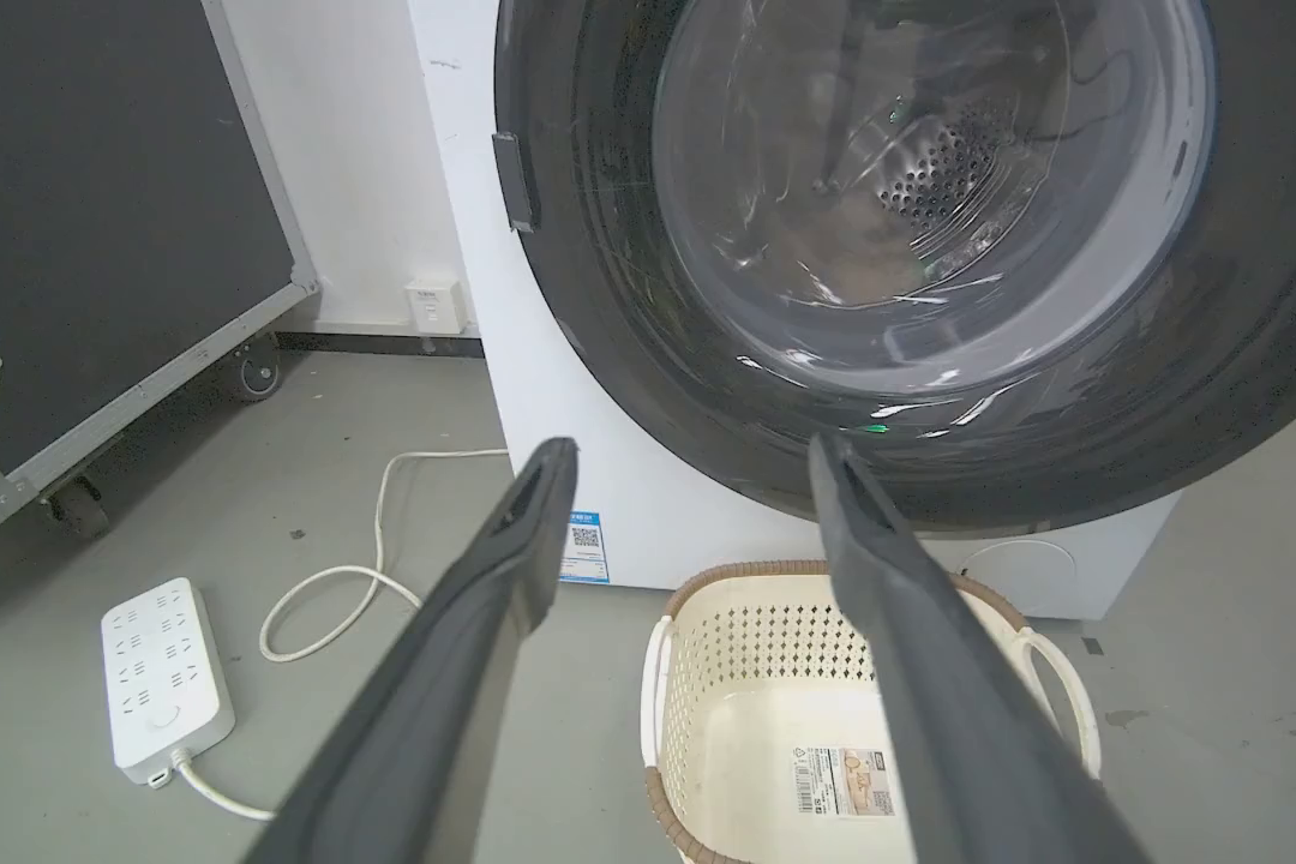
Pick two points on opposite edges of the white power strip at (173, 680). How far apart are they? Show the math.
True size ≈ 11.1 cm
Edge pixels: (108, 699), (220, 668)
Apparent size = √((220 − 108)² + (699 − 668)²) = 116 px
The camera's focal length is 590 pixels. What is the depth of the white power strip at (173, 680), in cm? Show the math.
Distance from the camera = focal length × true size / apparent size = 590 × 11.1 / 116 = 56.5 cm
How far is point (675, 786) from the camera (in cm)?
43.1
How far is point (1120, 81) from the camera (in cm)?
34.4
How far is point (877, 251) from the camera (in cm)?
45.3
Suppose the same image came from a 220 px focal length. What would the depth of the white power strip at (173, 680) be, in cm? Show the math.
Distance from the camera = focal length × true size / apparent size = 220 × 11.1 / 116 = 21.1 cm
